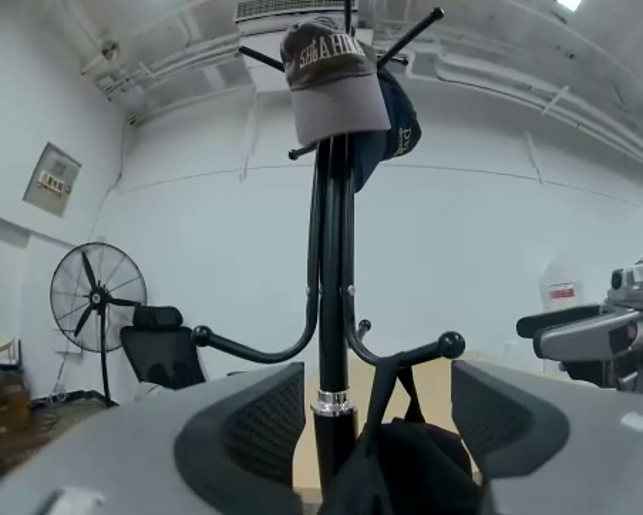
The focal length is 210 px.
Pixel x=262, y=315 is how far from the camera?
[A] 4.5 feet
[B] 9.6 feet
[A] 4.5 feet
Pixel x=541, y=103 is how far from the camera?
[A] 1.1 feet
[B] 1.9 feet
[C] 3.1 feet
[C] 3.1 feet
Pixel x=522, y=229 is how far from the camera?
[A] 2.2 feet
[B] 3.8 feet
[B] 3.8 feet
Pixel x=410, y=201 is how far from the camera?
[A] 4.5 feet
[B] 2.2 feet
[A] 4.5 feet
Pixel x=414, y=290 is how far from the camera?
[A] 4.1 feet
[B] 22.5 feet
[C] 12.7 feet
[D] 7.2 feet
[A] 4.1 feet
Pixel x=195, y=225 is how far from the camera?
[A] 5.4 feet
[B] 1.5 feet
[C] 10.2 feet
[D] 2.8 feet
[A] 5.4 feet
